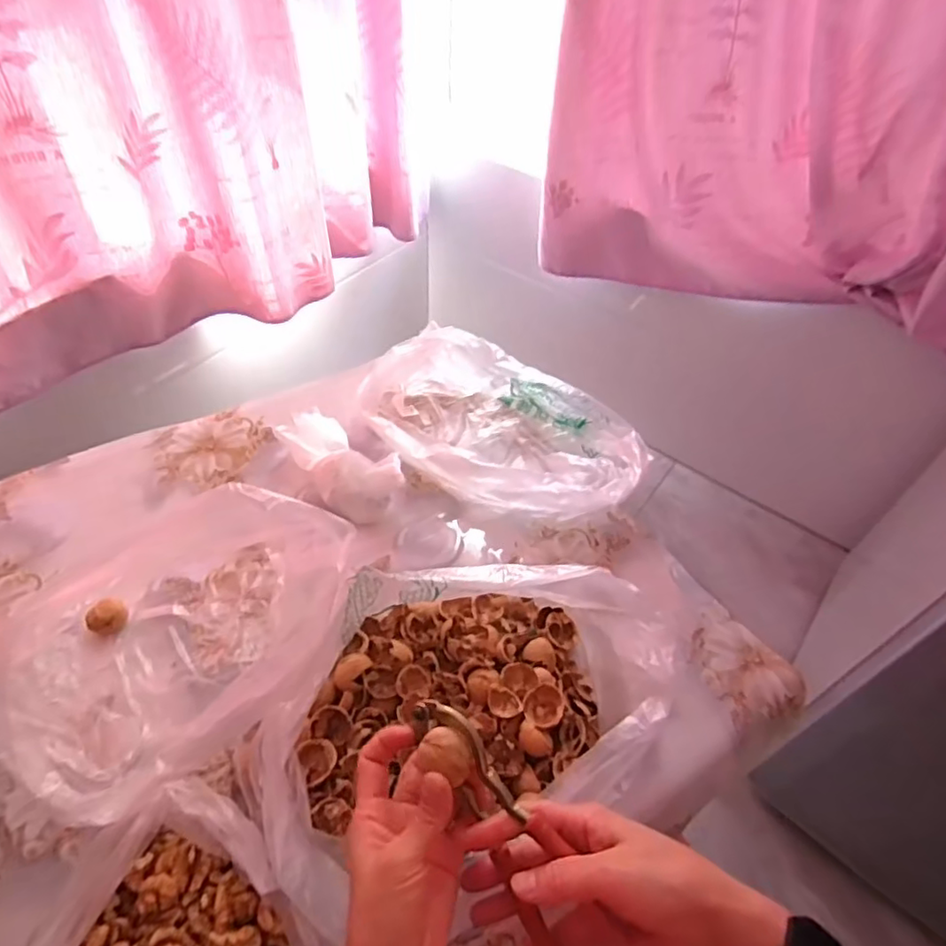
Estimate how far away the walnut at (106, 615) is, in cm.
54.8
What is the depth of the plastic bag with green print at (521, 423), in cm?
70.1
